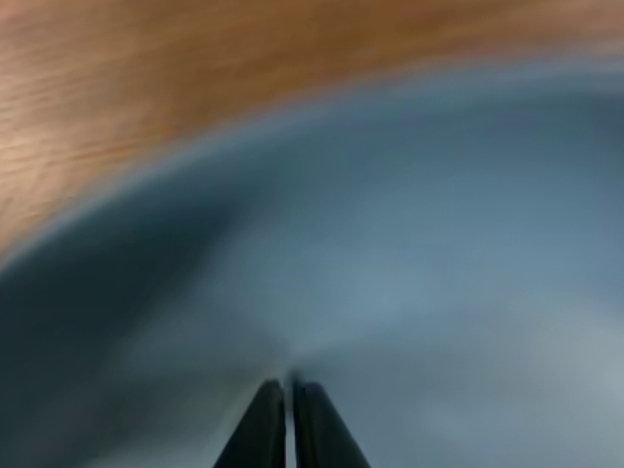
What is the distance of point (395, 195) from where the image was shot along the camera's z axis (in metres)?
0.094

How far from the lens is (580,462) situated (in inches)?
4.04

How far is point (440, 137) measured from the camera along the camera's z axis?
9.1cm

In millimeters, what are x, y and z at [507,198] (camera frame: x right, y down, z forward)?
(37, -7, 92)

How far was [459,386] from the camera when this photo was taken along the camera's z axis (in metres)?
0.102

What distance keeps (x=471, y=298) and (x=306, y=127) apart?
0.047 metres

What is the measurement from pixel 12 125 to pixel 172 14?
41mm

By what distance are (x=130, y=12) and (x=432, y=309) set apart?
84 mm

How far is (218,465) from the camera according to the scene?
2.42 inches

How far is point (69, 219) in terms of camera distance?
101mm

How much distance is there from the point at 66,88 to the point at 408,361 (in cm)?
9.0

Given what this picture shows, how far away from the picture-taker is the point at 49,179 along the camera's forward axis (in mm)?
100

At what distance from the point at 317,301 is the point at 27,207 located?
0.065 meters

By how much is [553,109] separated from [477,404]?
6.1 cm

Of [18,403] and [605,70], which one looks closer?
[605,70]

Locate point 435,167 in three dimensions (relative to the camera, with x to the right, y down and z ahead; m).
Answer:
(0.024, -0.013, 0.092)

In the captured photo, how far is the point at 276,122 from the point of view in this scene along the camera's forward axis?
0.307ft

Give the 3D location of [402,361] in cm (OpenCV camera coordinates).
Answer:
(1.9, 2.7, 10.2)

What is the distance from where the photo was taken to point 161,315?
0.104 meters

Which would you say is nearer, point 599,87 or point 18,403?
point 599,87
